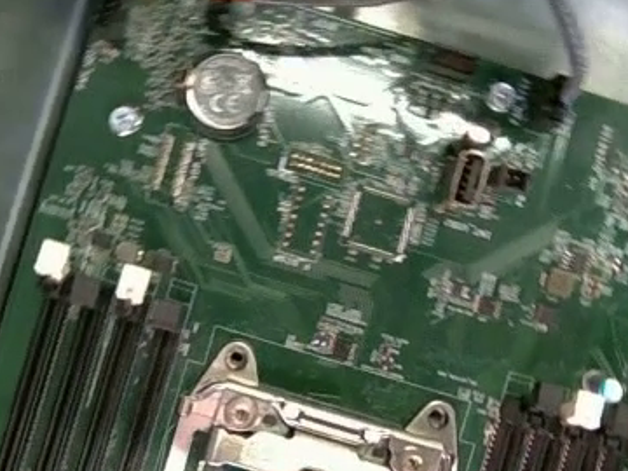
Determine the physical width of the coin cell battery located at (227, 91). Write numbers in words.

two centimetres

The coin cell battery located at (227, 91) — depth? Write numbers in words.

eighteen centimetres

